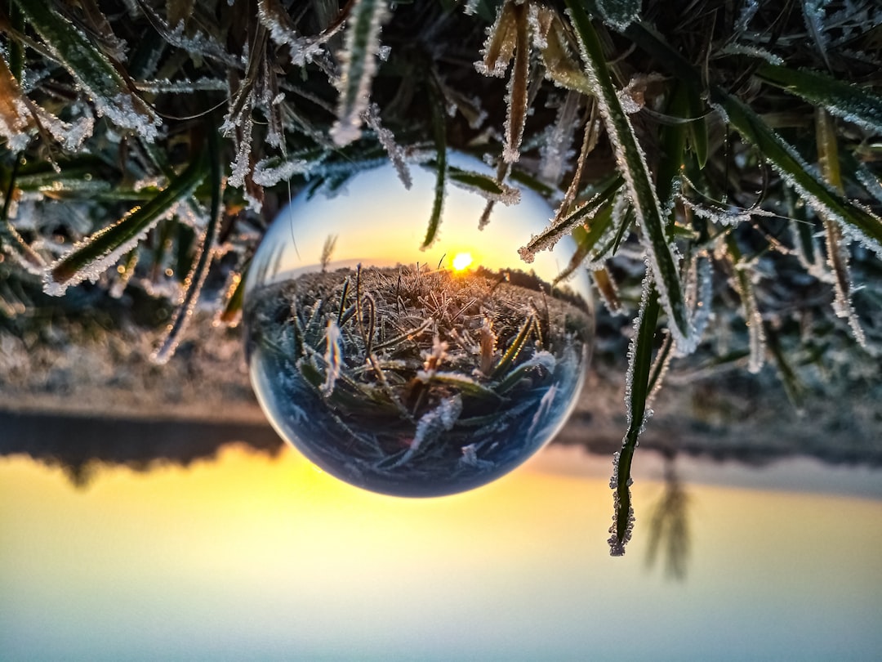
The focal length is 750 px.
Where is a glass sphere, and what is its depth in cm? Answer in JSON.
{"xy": [414, 333], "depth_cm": 15.9}
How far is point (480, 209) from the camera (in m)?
0.18
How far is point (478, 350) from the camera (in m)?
0.16
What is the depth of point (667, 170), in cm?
17.0
